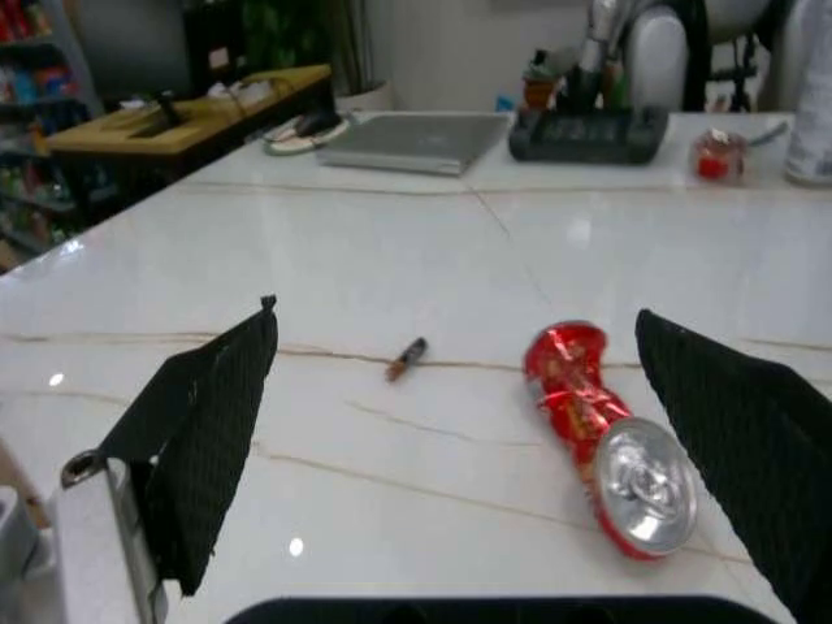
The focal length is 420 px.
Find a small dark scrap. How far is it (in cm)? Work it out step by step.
Location: (406, 359)
Opposite edges: (387, 377), (425, 342)
Size in pixels = sqrt((425 - 387)^2 + (377 - 342)^2) = 52 px
Real size: about 4.2 cm
Depth = focal length * real size / size in pixels = 420 * 4.2 / 52 = 33.9 cm
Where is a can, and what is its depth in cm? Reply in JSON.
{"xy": [606, 436], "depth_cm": 23.3}
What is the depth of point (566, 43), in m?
2.179
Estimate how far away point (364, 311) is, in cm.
43.7
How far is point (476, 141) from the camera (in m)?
0.692
